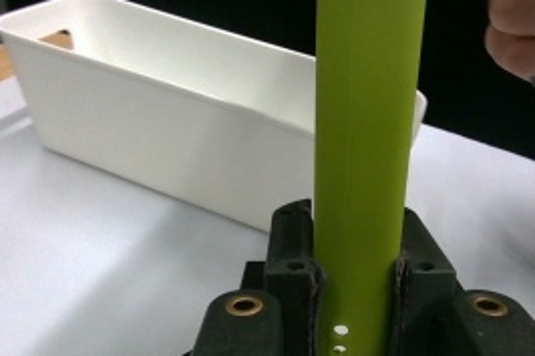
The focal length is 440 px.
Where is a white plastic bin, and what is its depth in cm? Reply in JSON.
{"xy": [173, 101], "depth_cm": 25.8}
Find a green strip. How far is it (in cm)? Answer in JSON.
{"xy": [369, 11], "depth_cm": 6.6}
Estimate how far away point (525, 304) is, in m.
0.302
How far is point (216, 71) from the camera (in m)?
0.338
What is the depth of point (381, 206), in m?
0.077
